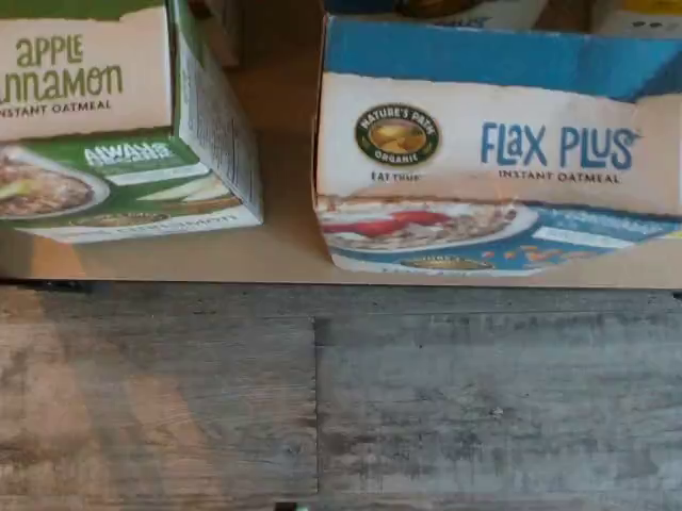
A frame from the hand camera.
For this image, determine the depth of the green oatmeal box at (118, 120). Around 8.5 inches.
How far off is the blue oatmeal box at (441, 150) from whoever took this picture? Around 8.6 inches.
